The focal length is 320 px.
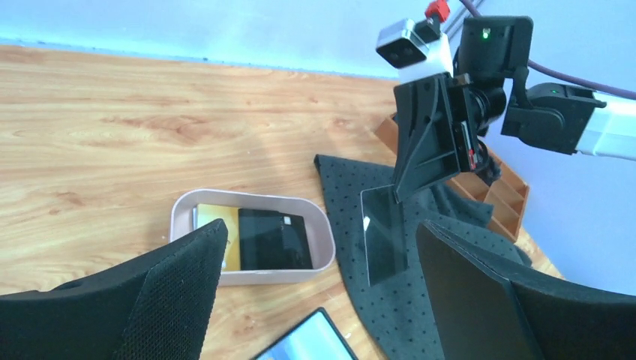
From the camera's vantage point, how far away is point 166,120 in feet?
1.483

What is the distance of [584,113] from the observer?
1.023ft

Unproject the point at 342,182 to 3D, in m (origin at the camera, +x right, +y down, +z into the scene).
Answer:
(0.029, -0.001, 0.513)

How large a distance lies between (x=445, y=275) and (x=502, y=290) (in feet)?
0.120

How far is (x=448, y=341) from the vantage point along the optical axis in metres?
0.111

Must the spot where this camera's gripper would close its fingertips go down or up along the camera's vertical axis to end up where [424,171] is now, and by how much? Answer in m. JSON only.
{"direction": "up", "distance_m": 0.030}

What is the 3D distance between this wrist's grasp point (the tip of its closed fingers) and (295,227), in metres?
0.284

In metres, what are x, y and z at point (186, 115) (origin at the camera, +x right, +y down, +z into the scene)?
(-0.202, -0.100, 0.474)

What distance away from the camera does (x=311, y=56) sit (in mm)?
719

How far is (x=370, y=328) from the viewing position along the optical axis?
40.2 centimetres

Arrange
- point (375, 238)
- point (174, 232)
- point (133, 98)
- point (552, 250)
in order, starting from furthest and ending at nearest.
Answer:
point (552, 250) > point (133, 98) > point (174, 232) > point (375, 238)

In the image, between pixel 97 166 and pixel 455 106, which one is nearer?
pixel 455 106

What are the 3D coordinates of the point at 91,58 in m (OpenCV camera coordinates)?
(-0.328, -0.176, 0.452)

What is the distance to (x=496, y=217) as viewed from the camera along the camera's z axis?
669 mm

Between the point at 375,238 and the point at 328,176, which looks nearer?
the point at 375,238

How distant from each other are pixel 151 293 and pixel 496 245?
55.1cm

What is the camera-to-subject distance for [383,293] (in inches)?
17.54

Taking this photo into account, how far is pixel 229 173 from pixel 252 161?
0.147 ft

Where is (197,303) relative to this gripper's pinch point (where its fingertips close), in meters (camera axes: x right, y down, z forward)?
(-0.044, 0.024, -0.034)

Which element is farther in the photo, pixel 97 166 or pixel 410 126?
pixel 97 166

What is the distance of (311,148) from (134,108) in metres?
0.272

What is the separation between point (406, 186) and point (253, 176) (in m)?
0.241

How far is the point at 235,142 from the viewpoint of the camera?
48.8 centimetres

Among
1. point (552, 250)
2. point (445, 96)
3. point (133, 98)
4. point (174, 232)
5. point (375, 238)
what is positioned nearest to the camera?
point (375, 238)

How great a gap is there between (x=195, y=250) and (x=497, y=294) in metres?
0.094

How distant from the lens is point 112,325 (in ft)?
0.227

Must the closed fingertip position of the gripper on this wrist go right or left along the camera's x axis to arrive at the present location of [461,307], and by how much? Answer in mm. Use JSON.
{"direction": "right", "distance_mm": 44}
